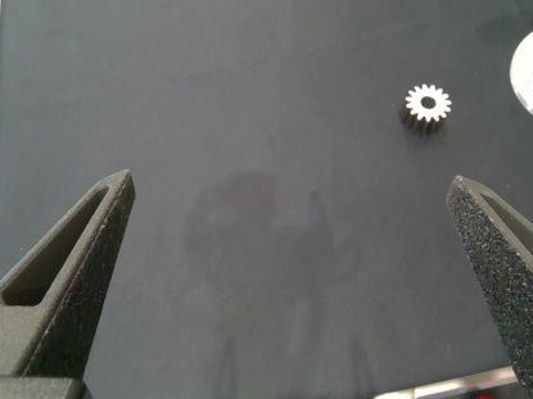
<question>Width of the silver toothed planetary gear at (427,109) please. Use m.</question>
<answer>0.039 m.</answer>
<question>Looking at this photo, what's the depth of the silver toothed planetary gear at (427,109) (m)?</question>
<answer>0.398 m.</answer>
